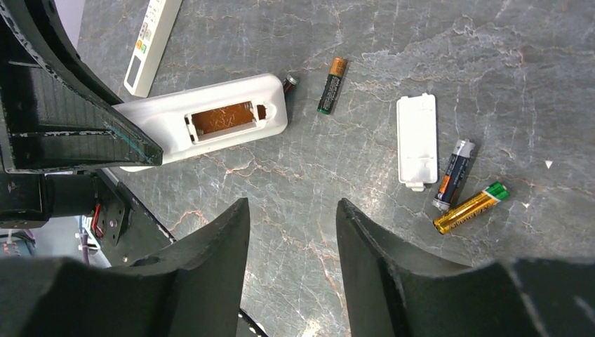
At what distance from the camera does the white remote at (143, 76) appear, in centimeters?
Approximately 37.9 cm

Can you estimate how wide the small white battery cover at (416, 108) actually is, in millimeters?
Approximately 24 mm

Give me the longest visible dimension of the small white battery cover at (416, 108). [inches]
Approximately 2.4 in

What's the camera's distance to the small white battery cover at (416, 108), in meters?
Approximately 0.196 m

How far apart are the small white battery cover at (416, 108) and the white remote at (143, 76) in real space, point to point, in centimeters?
Approximately 33.5 cm

